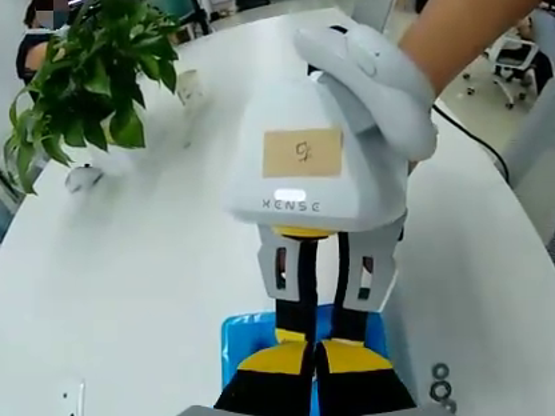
Query: How far is it from the spot at pixel (264, 0) over to the spot at pixel (144, 286), in centimetres? Digits only.
Result: 682.3
Query: does the camera sit more than 18 cm from the spot at pixel (364, 122)
Write 1 for yes and 0 for no.
Result: 0
Query: How far away does the spot at pixel (264, 0) sit from the point where this was shot, in centimetres? Digits only.
Result: 515.4
Query: Can you measure the spot at pixel (231, 248) to the spot at pixel (364, 122), in centimetres? Digits only.
Result: 26.5
Query: camera to the spot at pixel (131, 138) distance pls
Answer in centimetres. Digits only.
Result: 40.0
Query: How far does the spot at pixel (231, 248) lie from the point of view of this shot, in centimetres? Digits only.
Result: 32.5
Query: Which object, the spot at pixel (144, 286) or the spot at pixel (364, 123), has more distance to the camera?
Result: spot at pixel (144, 286)
